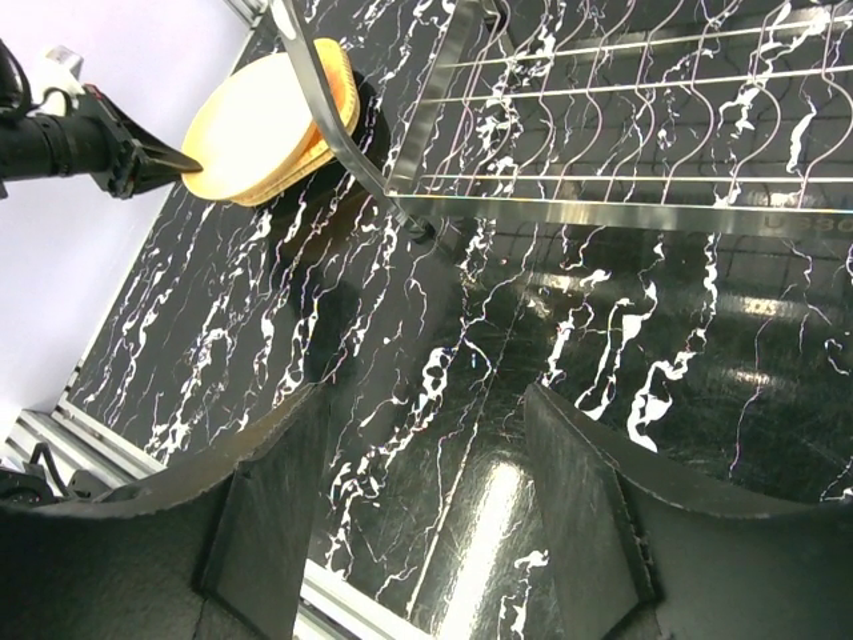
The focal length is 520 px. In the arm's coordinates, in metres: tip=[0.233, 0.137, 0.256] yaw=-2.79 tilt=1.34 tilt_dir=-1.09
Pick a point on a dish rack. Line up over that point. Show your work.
Dish rack: pixel (644, 114)
Where the gripper would land: (605, 493)
Error right in the image ≈ 0.076 m
Error up in the image ≈ 0.297 m
Image right, in the arm's axes = (cos(yaw), sin(yaw)) = (cos(-2.79), sin(-2.79)) = (-0.939, -0.344)
Image up, in the arm's axes = (-sin(yaw), cos(yaw)) = (0.344, -0.939)
Move = error right · image right + error up · image up = 0.076 · (-0.939, -0.344) + 0.297 · (0.344, -0.939) = (0.031, -0.305) m
Goal = tip + move = (0.233, 0.137) + (0.031, -0.305) = (0.264, -0.168) m
Length of the move = √(0.031² + (-0.305)²) = 0.307 m
Lined up to begin with (within 0.02 m)? 0.307 ≥ 0.02, so no
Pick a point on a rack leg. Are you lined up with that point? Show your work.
Rack leg: pixel (288, 19)
Where the gripper would land: (605, 493)
Error right in the image ≈ -0.115 m
Error up in the image ≈ 0.276 m
Image right, in the arm's axes = (cos(yaw), sin(yaw)) = (cos(-2.79), sin(-2.79)) = (-0.939, -0.344)
Image up, in the arm's axes = (-sin(yaw), cos(yaw)) = (0.344, -0.939)
Move = error right · image right + error up · image up = -0.115 · (-0.939, -0.344) + 0.276 · (0.344, -0.939) = (0.203, -0.220) m
Goal = tip + move = (0.233, 0.137) + (0.203, -0.220) = (0.436, -0.083) m
Length of the move = √(0.203² + (-0.220)²) = 0.299 m
Lined up (within 0.02 m)? 0.299 ≥ 0.02, so no
